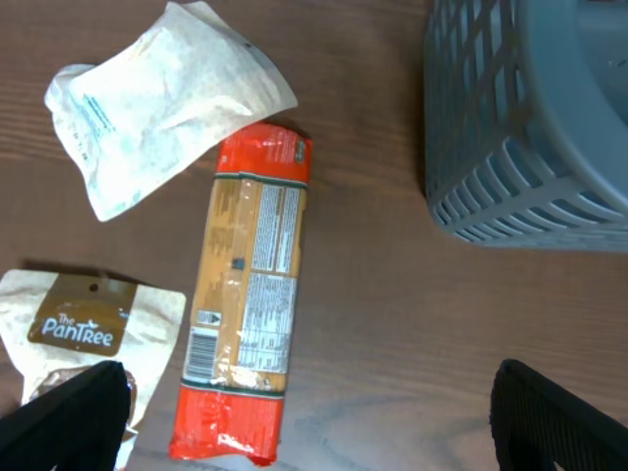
To get to the orange pack @ <229, 418>, does the PanTree pouch @ <72, 321> need to travel up or down in the frame? -> down
Which side of the gripper jaws is the PanTree pouch @ <72, 321> on in the image, right or left? -> left
Looking through the camera, how would the white pouch @ <144, 109> have to move, left/right, up/down and forward/back, to end up at the orange pack @ <229, 418>? Round it. -> right by 8 cm, down by 26 cm, back by 3 cm
